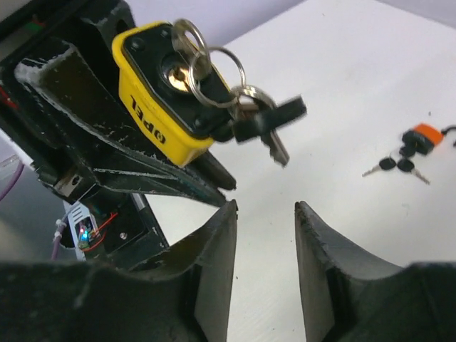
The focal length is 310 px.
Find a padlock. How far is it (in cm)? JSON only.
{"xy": [180, 124], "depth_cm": 10.9}
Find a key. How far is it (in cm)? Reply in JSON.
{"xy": [405, 165], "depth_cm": 46.0}
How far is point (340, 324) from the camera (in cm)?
6.0
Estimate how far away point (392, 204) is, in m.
0.434
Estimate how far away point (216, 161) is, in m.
0.188
